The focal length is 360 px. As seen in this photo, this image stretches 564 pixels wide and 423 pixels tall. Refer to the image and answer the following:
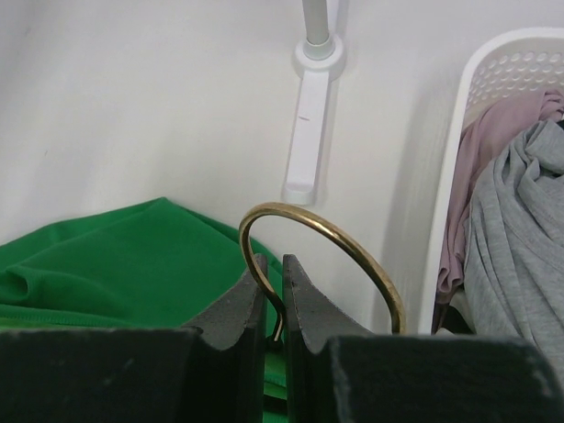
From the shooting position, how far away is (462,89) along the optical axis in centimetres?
30.6

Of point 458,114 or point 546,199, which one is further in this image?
point 458,114

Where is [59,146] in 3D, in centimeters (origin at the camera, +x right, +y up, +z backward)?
(-26.9, 7.9, -43.3)

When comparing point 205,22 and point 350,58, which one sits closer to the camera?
point 350,58

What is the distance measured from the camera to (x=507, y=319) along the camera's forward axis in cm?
23.1

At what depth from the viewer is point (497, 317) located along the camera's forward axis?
23.4cm

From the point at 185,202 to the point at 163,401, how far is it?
0.378m

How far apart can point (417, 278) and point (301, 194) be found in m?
0.139

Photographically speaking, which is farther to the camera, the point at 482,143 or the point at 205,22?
the point at 205,22

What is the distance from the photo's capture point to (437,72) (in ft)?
1.352

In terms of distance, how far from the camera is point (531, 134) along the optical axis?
0.986 ft

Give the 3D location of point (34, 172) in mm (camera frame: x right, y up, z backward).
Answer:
(-294, 47, -426)

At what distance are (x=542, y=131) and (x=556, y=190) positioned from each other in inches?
2.51

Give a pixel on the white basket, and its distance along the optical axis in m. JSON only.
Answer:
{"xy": [451, 173], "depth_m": 0.285}

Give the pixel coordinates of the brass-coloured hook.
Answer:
(287, 209)

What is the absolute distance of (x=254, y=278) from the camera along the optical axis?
114 millimetres

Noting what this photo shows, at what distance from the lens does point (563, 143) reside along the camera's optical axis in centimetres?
28.4

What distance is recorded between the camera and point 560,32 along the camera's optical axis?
12.34 inches

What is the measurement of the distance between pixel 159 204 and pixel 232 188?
0.078m
